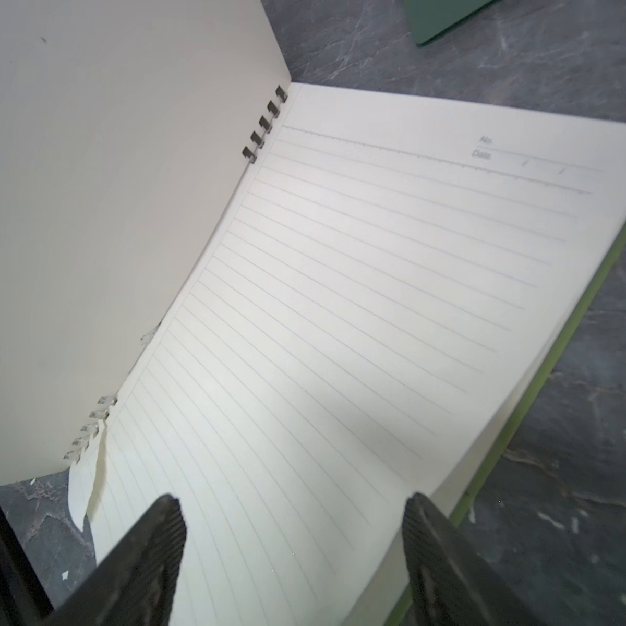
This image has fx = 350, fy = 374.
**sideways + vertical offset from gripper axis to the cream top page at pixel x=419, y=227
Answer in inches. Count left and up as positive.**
(-2.0, 2.0)

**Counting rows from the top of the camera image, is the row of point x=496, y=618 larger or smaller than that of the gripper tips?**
larger

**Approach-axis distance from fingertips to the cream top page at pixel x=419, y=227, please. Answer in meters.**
0.085

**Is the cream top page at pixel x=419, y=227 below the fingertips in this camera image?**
no

